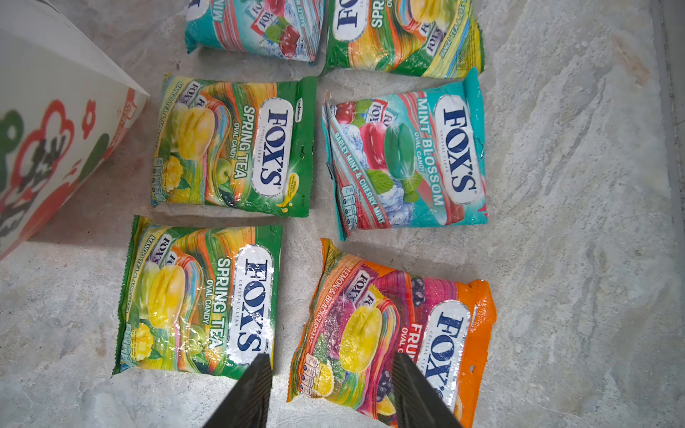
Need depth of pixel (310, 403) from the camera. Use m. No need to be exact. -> 0.23 m
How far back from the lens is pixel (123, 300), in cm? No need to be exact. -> 22 cm
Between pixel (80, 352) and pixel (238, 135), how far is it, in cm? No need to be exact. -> 26 cm
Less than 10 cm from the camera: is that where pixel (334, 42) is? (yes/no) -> No
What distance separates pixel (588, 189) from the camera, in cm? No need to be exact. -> 24 cm
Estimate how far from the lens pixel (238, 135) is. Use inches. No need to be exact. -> 9 in
